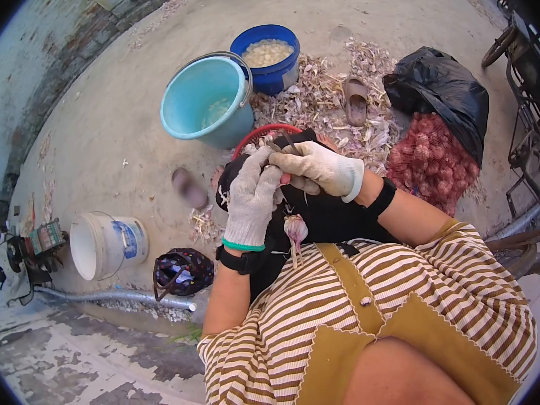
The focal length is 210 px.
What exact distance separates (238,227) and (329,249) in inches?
6.47

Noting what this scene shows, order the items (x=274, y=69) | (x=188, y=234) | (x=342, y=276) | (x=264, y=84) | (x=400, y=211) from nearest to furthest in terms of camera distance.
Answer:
(x=342, y=276) < (x=400, y=211) < (x=274, y=69) < (x=264, y=84) < (x=188, y=234)

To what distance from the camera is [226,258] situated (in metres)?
0.295

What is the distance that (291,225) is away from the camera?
0.400 m

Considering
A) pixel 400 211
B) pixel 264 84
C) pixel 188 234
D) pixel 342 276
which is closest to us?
pixel 342 276

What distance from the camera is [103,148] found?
101.4 centimetres

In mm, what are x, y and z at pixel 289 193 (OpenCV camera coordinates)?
(41, -18, 432)

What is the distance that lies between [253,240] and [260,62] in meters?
0.727

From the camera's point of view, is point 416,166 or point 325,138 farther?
point 325,138

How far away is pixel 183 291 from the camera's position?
739mm

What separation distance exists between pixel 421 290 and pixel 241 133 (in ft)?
2.558

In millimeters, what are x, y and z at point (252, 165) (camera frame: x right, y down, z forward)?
(-23, -50, 275)

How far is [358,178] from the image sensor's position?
0.858 feet

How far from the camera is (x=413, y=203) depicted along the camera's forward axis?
0.253 meters

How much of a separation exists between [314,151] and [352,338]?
236mm

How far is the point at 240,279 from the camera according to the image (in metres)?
0.293

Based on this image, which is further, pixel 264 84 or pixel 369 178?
pixel 264 84

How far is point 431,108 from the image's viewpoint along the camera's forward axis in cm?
50.4

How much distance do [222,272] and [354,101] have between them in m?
0.813

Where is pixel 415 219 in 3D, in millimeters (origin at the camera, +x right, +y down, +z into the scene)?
(217, 24, 253)

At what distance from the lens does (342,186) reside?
11.13 inches

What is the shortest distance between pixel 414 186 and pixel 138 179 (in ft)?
4.312

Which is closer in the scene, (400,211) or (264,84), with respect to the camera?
(400,211)
